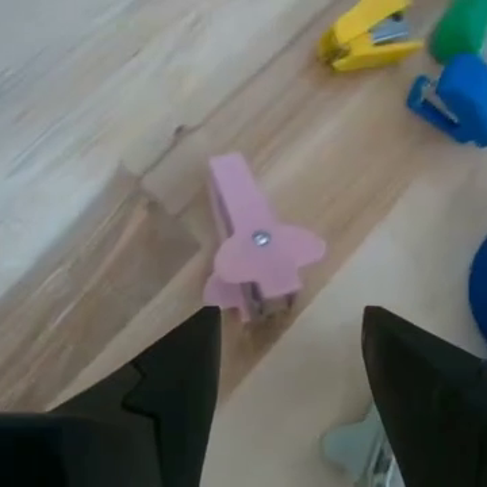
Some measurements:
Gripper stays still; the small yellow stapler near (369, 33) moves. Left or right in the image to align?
Left

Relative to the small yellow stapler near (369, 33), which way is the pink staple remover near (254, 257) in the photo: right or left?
Left

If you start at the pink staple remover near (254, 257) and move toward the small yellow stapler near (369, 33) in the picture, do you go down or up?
Up

